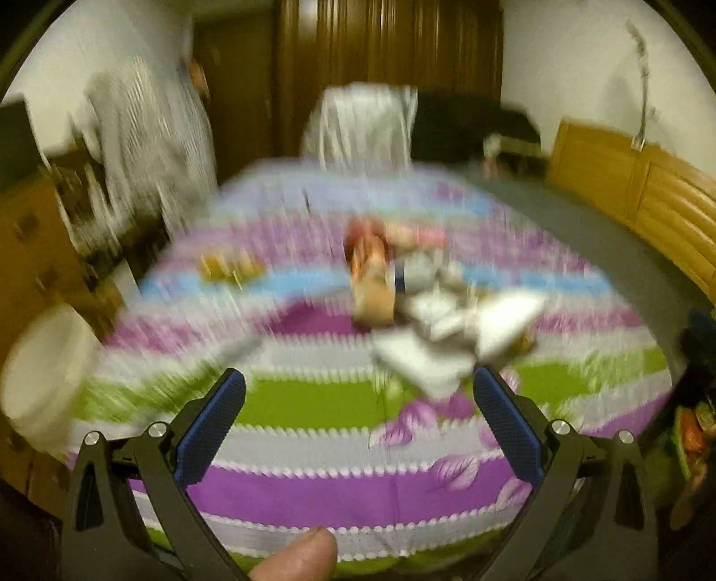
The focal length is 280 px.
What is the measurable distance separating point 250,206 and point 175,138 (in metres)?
1.14

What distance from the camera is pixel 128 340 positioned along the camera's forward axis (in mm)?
248

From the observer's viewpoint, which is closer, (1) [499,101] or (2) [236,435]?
(2) [236,435]

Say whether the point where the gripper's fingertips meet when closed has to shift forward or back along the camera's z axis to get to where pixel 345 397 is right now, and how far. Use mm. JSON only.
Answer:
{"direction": "forward", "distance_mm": 101}

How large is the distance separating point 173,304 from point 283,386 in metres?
0.22

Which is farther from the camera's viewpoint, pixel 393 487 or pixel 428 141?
pixel 428 141

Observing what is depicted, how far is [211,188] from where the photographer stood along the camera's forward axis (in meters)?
1.69

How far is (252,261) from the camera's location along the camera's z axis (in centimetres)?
37.1

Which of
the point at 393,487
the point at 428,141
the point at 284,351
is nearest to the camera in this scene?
the point at 393,487

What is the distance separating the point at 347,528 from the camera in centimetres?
14.3

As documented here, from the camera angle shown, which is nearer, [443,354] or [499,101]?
[443,354]

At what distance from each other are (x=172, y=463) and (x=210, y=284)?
0.35 m

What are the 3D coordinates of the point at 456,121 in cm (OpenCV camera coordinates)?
(65.1, -120.1, 152.6)

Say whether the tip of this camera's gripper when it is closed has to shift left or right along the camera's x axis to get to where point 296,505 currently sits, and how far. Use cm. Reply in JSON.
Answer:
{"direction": "left", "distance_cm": 4.7}

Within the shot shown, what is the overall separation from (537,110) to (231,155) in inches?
106.47

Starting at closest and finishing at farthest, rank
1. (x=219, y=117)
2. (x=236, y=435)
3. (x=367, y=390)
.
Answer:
1. (x=236, y=435)
2. (x=367, y=390)
3. (x=219, y=117)

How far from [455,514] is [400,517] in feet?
0.14

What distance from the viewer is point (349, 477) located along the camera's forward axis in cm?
17.2

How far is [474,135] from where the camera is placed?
59.65 inches

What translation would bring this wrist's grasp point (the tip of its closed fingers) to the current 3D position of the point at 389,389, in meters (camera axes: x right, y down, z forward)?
(0.025, 0.050, 0.110)

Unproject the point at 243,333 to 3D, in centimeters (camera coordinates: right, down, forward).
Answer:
(-11.9, 3.7, 25.7)

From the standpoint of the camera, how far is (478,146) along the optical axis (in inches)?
60.43

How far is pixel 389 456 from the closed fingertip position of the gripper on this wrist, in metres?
0.11

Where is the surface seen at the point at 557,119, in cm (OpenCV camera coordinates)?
(141.1, -127.7, 127.8)

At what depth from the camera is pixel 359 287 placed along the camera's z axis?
32.2 centimetres

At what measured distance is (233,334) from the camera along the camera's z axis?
0.836ft

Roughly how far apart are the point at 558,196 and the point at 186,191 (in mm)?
2051
